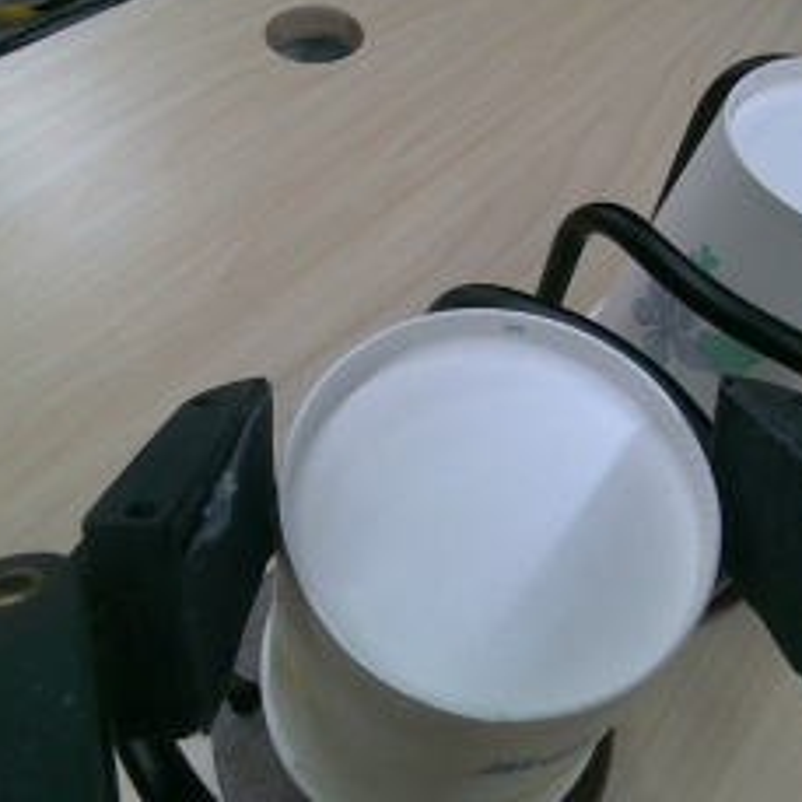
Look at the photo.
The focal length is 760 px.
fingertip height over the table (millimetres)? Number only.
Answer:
130
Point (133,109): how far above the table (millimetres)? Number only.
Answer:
0
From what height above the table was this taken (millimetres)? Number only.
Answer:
228
